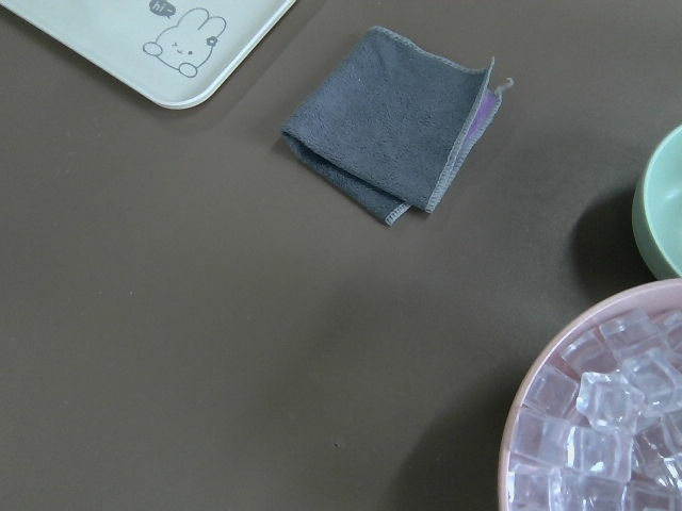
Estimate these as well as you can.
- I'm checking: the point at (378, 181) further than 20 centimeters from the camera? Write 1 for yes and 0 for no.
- 1
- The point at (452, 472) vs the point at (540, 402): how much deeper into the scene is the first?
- 7.0 centimeters
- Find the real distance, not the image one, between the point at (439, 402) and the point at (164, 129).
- 29.4 centimeters
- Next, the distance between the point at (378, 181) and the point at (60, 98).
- 28.2 centimeters
